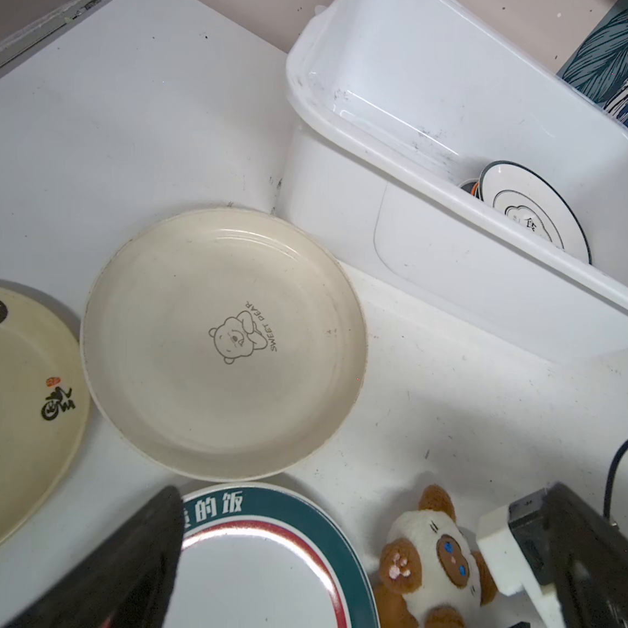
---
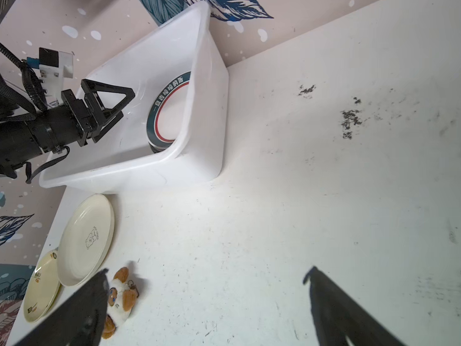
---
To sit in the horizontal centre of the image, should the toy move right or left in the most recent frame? right
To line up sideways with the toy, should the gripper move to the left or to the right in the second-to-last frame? right
